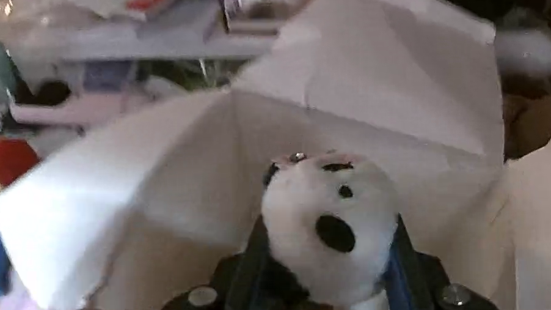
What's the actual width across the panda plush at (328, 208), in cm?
3.9 centimeters
